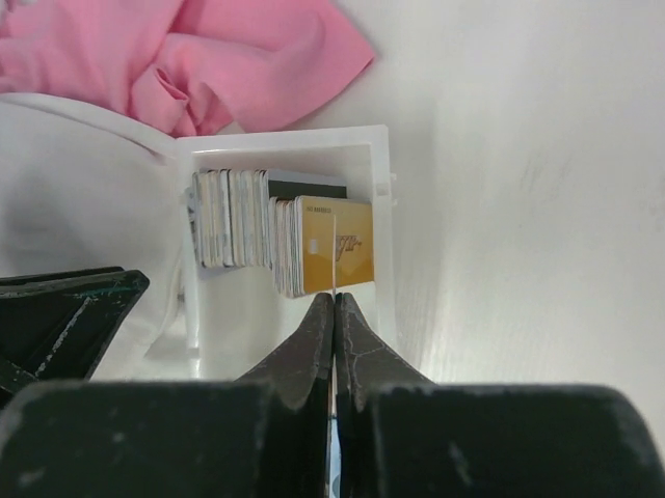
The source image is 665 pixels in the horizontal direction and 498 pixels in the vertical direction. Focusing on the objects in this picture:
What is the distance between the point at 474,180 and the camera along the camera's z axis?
316mm

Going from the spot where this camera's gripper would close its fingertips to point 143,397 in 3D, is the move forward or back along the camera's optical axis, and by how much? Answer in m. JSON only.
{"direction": "back", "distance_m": 0.116}

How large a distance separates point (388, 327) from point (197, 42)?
0.733 feet

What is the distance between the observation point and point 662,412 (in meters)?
0.310

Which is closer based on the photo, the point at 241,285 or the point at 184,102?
the point at 184,102

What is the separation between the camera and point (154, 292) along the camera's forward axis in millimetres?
304

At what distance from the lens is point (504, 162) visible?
1.028 ft

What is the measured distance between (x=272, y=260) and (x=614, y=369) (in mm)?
253

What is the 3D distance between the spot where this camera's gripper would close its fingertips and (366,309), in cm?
18.0

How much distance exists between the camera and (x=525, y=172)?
31.2 centimetres

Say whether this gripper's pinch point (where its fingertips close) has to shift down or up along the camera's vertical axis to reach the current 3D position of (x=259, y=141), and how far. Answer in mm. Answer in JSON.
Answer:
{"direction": "up", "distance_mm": 77}

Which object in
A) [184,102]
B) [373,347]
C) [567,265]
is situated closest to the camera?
[373,347]

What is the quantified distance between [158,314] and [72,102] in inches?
5.93

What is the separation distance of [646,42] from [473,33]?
117 mm

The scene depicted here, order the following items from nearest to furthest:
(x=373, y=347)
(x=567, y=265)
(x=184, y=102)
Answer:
(x=373, y=347) → (x=184, y=102) → (x=567, y=265)

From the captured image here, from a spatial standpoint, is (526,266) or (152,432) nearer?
(152,432)

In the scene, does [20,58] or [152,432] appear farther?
[20,58]

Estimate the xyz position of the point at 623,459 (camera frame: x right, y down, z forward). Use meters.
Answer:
(0.020, 0.014, 0.030)

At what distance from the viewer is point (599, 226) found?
1.015 ft

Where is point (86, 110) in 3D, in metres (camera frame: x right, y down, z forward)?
(-0.160, -0.091, 0.294)

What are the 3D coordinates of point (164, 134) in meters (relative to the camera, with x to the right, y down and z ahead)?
(-0.112, -0.077, 0.301)

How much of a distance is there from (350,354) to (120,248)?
24.6cm

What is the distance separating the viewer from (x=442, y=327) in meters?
0.323

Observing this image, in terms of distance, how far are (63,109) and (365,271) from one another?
0.224 m

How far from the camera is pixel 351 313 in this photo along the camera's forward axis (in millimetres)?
121

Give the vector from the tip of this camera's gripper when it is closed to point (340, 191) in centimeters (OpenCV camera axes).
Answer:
(0.5, -5.7, 16.2)

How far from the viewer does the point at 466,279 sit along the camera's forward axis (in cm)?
32.0
